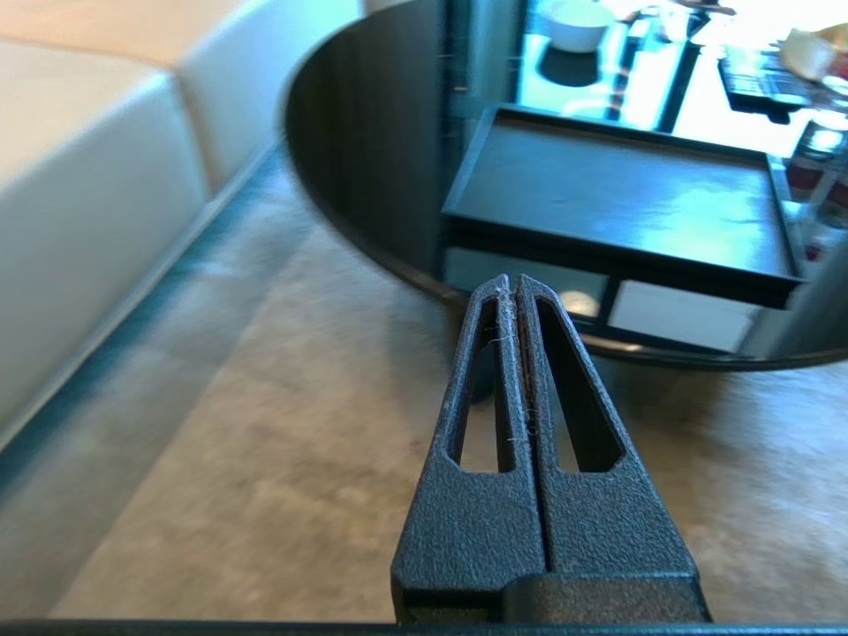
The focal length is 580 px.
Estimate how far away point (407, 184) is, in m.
0.665
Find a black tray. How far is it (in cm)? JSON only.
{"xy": [601, 197], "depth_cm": 64.8}
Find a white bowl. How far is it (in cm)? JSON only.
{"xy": [574, 29], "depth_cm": 91.2}
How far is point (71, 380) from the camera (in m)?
0.998
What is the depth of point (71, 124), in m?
0.762
